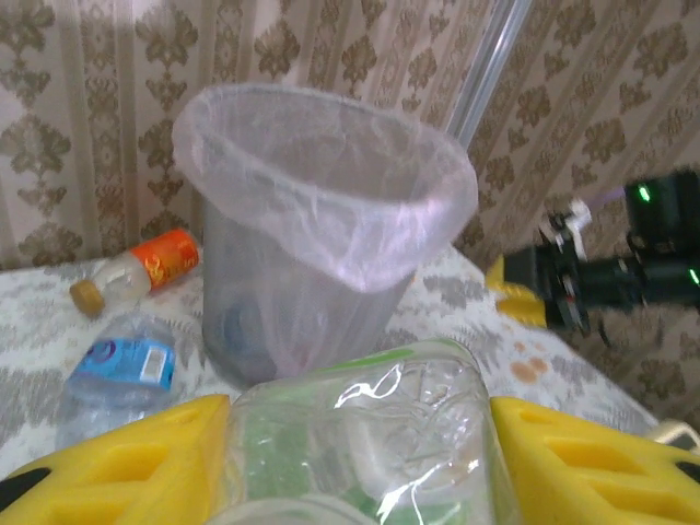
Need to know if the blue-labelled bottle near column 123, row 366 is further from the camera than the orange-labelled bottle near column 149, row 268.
no
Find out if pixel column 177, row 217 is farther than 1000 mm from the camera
no
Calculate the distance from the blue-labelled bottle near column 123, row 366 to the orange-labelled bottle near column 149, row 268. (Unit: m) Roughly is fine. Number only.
0.15
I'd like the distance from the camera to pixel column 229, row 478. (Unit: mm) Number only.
69
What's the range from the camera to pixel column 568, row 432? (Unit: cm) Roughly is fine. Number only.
7
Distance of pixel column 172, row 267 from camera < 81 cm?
yes
